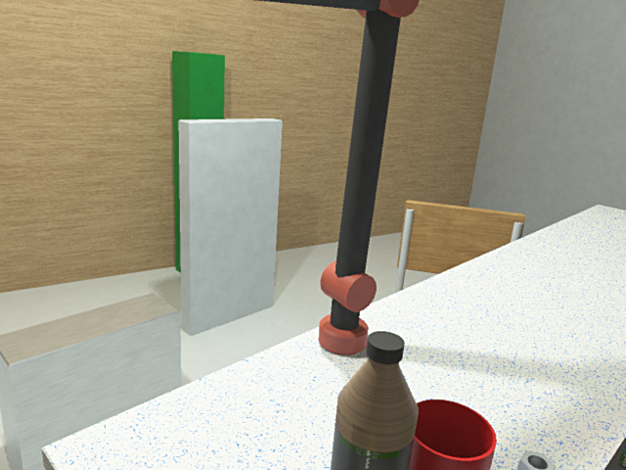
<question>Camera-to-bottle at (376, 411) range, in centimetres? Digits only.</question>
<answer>39</answer>
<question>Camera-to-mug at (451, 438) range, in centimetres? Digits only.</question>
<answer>54</answer>
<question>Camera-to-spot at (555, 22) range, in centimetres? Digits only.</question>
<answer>379</answer>
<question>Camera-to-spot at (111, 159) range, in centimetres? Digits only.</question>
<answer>281</answer>
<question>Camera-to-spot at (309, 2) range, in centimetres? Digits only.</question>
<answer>56</answer>
